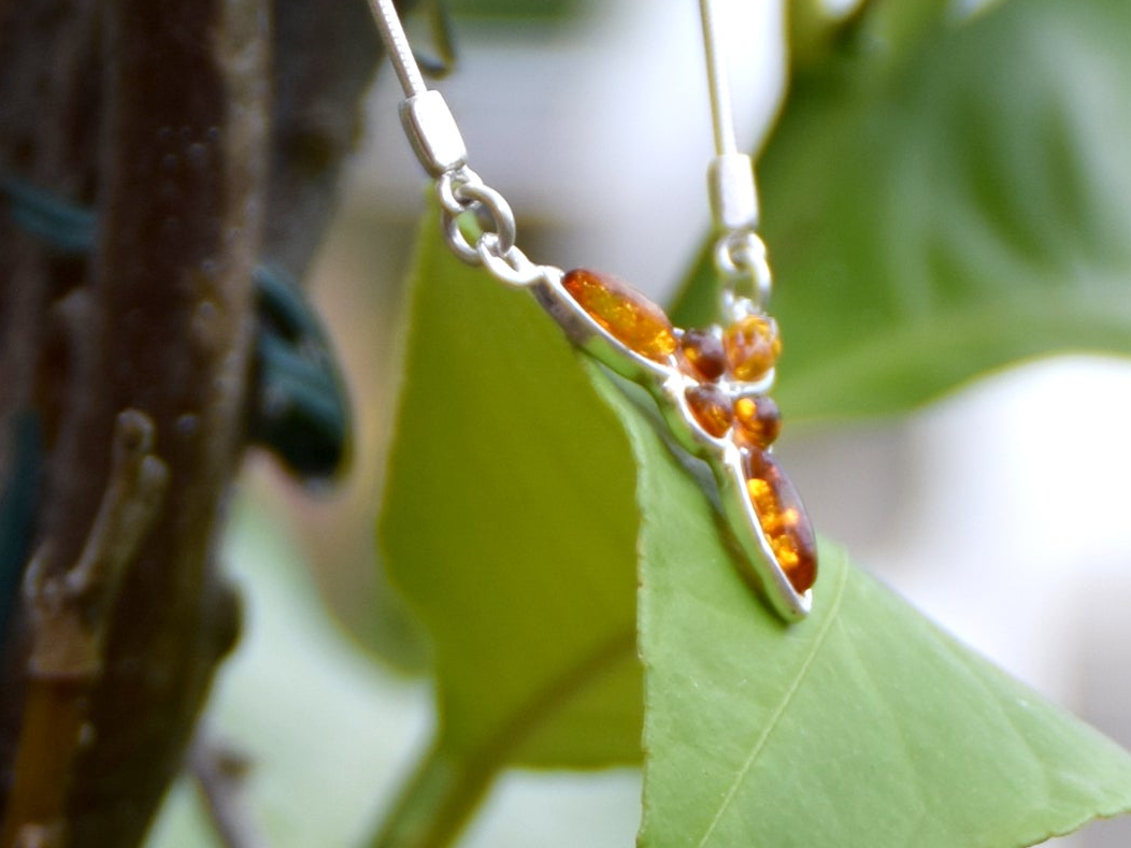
camera-to-green leaf at x=834, y=751 distance (meters) = 0.148
the amber pendant at x=705, y=414 distance from the green leaf at x=834, y=751 (meters) = 0.028
lens-to-amber pendant distance (meters) = 0.168
depth at the silver setting at x=684, y=435 (meters) = 0.167
